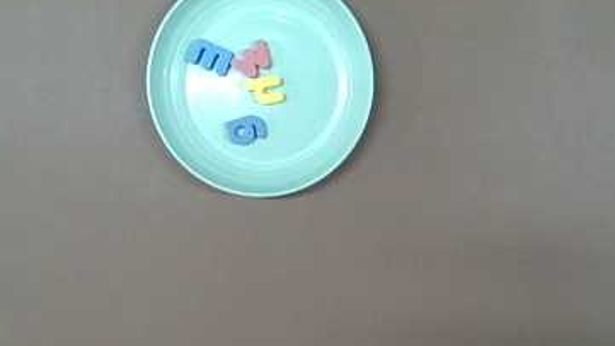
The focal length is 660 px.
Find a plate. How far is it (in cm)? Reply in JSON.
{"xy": [258, 65], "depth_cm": 59.5}
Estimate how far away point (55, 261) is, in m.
0.625
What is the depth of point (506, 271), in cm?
62.9
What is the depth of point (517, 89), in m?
0.606
